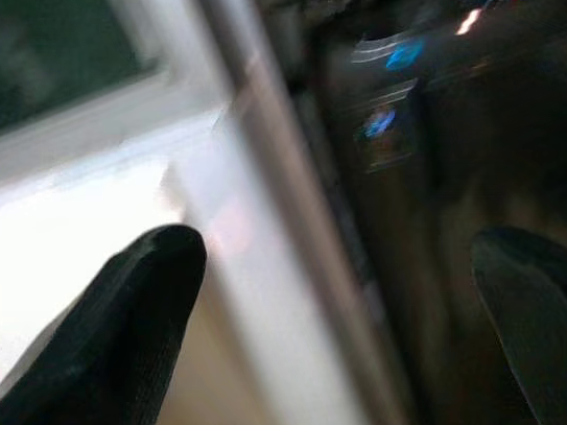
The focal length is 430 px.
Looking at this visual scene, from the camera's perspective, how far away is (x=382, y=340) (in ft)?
1.817

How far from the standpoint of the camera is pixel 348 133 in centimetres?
43.9

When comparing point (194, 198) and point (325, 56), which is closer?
point (194, 198)

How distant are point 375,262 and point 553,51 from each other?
29.0 cm

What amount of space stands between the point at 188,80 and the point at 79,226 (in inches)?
4.94

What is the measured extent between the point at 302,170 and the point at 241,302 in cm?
14.7

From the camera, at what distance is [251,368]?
13.74 inches

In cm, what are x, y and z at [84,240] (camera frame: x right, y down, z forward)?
(-13.7, 1.9, 30.0)

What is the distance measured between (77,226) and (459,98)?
35.6 cm

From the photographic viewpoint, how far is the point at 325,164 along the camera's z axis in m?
0.458

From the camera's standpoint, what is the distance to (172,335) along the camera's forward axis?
0.280ft

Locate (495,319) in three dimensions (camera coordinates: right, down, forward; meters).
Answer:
(0.047, 0.024, 0.092)

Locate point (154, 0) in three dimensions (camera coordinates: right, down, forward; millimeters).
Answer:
(-77, -127, 254)

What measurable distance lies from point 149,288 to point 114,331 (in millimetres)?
12

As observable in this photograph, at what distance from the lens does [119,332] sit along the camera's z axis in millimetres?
65

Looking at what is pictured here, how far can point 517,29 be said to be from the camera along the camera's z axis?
0.380 meters

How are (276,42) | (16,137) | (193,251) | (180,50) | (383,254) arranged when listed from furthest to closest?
(383,254), (276,42), (16,137), (180,50), (193,251)

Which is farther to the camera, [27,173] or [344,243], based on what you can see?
[344,243]

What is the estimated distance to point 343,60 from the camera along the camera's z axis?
413 millimetres

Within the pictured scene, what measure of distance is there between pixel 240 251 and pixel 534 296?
0.242m

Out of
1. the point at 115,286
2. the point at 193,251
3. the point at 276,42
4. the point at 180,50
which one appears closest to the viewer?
the point at 115,286

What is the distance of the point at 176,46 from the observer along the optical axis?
0.850 ft
